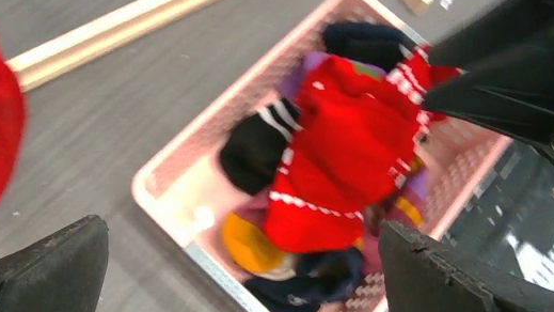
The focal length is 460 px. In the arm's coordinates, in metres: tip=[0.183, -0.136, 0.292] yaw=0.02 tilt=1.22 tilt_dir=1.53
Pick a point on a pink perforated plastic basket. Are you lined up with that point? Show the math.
Pink perforated plastic basket: at (185, 193)
Where the gripper would land if lowered straight down: (197, 295)
Offset right in the image ≈ -0.015 m
Offset up in the image ≈ 0.091 m
Image right, in the arm's axes = (cos(yaw), sin(yaw)) = (cos(0.02), sin(0.02)) = (1.000, 0.020)
Image up, in the arm's axes = (-sin(yaw), cos(yaw)) = (-0.020, 1.000)
Move = offset right × image right + offset up × image up = -0.015 × (1.000, 0.020) + 0.091 × (-0.020, 1.000) = (-0.017, 0.091) m
Target = tip + move = (0.183, -0.136) + (-0.017, 0.091) = (0.166, -0.045) m
Distance to move = √((-0.017)² + 0.091²) = 0.093 m
Lined up (within 0.02 m)? 0.093 ≥ 0.02, so no
